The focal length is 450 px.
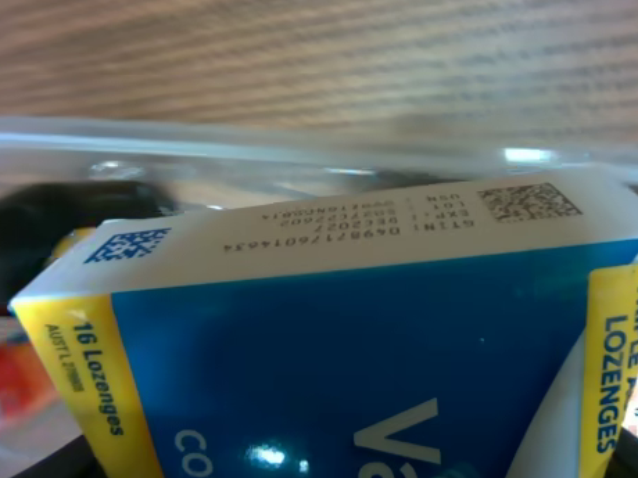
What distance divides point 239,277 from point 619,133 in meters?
0.183

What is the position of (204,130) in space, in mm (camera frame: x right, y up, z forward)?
(-53, 51, 217)

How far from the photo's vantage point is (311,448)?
0.204 ft

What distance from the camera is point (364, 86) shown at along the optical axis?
19.5cm

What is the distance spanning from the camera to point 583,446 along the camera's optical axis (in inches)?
2.28

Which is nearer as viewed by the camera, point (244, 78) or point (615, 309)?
point (615, 309)

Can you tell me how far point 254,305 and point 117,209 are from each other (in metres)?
0.161

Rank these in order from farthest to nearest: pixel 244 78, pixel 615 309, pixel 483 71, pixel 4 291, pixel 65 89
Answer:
pixel 65 89 > pixel 244 78 > pixel 483 71 > pixel 4 291 > pixel 615 309

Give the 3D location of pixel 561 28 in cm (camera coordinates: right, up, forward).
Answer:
(9.7, 8.5, 17.2)

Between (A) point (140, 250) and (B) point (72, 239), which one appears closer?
(A) point (140, 250)

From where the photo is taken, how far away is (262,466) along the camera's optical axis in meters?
0.064

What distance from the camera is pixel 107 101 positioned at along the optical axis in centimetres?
22.7

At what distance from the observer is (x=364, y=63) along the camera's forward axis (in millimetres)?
194

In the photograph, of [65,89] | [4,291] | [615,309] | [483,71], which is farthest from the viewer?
[65,89]

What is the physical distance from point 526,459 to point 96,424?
0.059 meters

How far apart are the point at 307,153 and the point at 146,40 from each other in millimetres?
93

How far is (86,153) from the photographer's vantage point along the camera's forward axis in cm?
23.5

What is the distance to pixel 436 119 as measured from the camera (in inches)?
7.47

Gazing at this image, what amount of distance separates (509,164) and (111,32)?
0.636 feet

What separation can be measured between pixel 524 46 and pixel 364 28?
67 millimetres

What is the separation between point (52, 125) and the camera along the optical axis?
0.777 feet

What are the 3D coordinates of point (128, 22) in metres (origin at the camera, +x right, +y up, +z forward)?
(-0.089, 0.101, 0.218)

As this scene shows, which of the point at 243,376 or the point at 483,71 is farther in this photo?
the point at 483,71
